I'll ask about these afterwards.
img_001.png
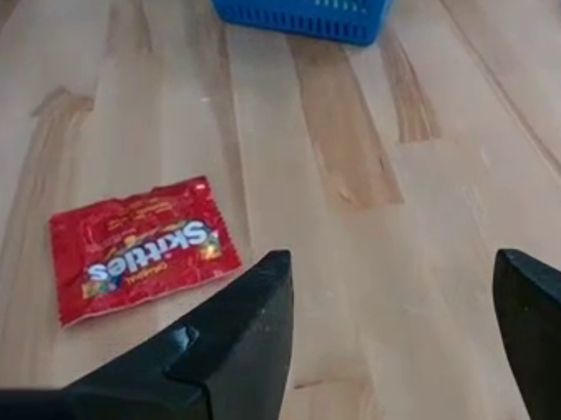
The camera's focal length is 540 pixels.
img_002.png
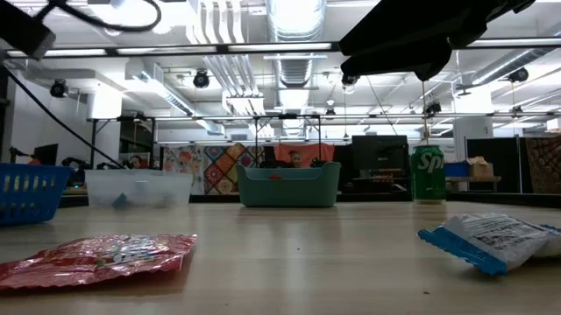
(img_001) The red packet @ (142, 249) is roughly 8 centimeters across.
